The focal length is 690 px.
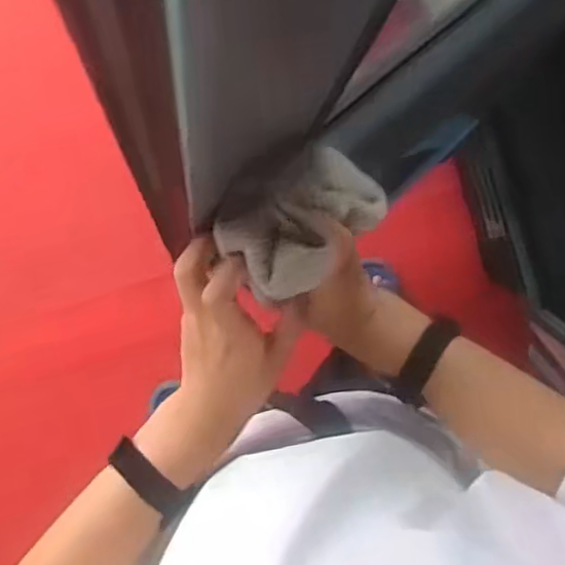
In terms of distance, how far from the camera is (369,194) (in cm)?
48.1

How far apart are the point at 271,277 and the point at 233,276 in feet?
0.095

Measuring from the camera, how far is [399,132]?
0.709 m

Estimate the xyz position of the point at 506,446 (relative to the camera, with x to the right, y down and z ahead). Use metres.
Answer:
(0.167, 0.122, 0.518)

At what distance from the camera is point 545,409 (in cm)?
51.6

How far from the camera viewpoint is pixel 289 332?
19.96 inches

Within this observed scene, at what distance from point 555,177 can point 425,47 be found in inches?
28.06

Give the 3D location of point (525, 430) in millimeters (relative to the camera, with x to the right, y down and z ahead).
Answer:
(180, 110, 516)

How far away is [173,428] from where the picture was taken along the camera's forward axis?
506 mm

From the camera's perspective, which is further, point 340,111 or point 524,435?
point 340,111

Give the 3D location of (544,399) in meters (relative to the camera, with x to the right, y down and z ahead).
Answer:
(0.195, 0.087, 0.519)

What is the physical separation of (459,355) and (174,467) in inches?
9.18

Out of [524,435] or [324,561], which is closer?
[324,561]

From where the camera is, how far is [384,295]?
55.0 cm

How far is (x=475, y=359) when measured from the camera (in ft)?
1.754

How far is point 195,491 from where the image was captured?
49.4 centimetres

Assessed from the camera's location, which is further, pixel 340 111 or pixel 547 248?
pixel 547 248

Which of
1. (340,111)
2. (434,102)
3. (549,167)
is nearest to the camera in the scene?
(340,111)

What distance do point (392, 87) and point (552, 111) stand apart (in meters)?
0.679

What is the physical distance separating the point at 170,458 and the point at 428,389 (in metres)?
0.205

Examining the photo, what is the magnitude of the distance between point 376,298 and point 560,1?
43.2 centimetres

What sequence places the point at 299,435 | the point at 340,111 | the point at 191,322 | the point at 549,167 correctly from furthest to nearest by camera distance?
1. the point at 549,167
2. the point at 340,111
3. the point at 299,435
4. the point at 191,322

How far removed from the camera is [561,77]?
1.196m
